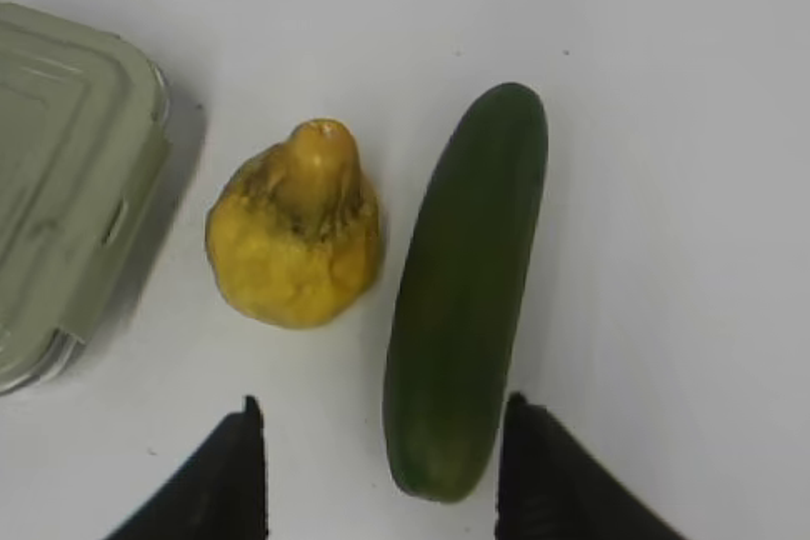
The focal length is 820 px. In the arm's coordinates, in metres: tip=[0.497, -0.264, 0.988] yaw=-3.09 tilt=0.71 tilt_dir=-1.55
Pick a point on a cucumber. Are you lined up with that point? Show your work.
Cucumber: at (470, 250)
Where the gripper would land if lowered straight down: (360, 502)
Error right in the image ≈ 0.042 m
Error up in the image ≈ 0.092 m
Image right, in the arm's axes = (cos(yaw), sin(yaw)) = (cos(-3.09), sin(-3.09)) = (-0.999, -0.052)
Image up, in the arm's axes = (-sin(yaw), cos(yaw)) = (0.052, -0.999)
Move = error right × image right + error up × image up = 0.042 × (-0.999, -0.052) + 0.092 × (0.052, -0.999) = (-0.037, -0.094) m
Goal = tip + move = (0.497, -0.264) + (-0.037, -0.094) = (0.460, -0.358) m
Length of the move = √((-0.037)² + (-0.094)²) = 0.101 m
Lined up (within 0.02 m)? 0.101 ≥ 0.02, so no
